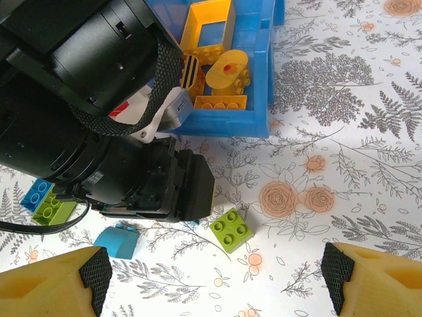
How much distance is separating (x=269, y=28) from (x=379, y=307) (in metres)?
0.217

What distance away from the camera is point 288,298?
0.232 m

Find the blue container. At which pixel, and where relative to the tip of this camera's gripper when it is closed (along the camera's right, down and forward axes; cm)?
[263, 79], offset (4.4, -10.5, 13.3)

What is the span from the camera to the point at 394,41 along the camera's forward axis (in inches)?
12.28

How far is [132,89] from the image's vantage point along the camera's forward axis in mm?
136

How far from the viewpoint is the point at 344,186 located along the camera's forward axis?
0.851 feet

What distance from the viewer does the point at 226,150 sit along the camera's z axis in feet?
1.018

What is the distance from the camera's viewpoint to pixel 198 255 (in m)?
0.268

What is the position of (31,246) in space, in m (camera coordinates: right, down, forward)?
(-0.232, 0.112, 0.325)

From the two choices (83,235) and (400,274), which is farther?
(83,235)

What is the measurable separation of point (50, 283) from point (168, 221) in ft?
0.454

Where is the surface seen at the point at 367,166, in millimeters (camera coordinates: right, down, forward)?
(158, 8, 262)

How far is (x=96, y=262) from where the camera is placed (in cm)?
8.4

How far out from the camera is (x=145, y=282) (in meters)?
0.270

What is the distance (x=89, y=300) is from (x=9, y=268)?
0.335 meters

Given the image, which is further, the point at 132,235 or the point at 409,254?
the point at 132,235

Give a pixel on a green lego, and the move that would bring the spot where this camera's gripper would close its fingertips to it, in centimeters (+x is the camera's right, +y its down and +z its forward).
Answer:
(232, 229), offset (1.7, 3.4, 15.8)

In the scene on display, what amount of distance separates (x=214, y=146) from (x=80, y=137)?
0.183 metres

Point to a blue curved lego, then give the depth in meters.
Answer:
(118, 241), 0.268 meters

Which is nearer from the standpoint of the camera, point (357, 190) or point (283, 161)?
point (357, 190)
